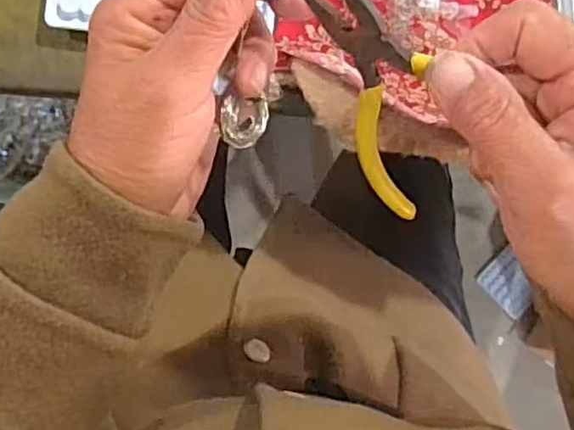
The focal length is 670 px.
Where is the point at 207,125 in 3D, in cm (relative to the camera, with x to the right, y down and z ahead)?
(-2.9, -3.3, 24.1)

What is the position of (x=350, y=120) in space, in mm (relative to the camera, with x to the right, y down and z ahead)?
(37, -55, 385)

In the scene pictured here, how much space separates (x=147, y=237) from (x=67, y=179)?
0.119 feet

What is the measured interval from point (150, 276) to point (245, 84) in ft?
0.279

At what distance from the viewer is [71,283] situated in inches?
9.82

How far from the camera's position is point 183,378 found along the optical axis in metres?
0.384

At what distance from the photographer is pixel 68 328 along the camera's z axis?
0.817 ft

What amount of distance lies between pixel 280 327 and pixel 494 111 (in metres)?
0.220

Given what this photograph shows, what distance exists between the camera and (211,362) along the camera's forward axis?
388mm

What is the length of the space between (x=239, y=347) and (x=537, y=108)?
22.2cm

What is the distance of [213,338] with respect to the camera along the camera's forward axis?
396mm

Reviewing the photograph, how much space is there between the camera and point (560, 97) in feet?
0.749

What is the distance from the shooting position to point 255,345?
1.286ft

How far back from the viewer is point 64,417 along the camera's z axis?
0.860 ft

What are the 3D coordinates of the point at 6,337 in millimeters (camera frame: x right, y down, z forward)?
(-102, 44, 245)

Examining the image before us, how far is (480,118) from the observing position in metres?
0.226
